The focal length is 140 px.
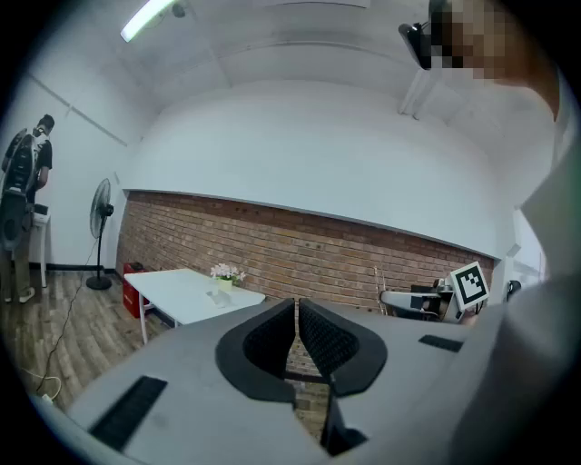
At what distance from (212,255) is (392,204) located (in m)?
1.475

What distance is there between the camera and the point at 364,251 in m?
0.965

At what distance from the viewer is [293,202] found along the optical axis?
0.924 meters

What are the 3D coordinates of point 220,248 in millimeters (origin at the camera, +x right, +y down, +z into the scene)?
(-610, 137, 1074)

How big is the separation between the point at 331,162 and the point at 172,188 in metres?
1.491

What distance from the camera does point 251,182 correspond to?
97.5 cm

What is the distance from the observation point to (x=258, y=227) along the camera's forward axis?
3.508ft

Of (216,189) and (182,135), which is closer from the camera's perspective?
(216,189)

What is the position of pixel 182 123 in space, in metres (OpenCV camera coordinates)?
(-1.431, -1.406, 1.203)

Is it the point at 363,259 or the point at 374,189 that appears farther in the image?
the point at 363,259

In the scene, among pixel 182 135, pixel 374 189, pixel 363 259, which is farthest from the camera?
pixel 182 135

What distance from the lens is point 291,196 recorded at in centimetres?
93.0

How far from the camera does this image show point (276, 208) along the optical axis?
1077mm

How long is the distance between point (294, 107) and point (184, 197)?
55.58 inches

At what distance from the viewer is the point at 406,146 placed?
0.863 meters

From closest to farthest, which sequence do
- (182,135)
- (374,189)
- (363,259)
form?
1. (374,189)
2. (363,259)
3. (182,135)

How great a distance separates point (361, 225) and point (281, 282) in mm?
751

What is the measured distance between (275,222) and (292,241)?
197 millimetres

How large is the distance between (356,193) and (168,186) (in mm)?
1730

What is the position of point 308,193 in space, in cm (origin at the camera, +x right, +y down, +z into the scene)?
(10.8, -26.5, 92.1)

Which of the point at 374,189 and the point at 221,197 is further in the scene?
the point at 221,197

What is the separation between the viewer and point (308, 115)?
999 millimetres

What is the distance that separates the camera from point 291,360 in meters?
0.900
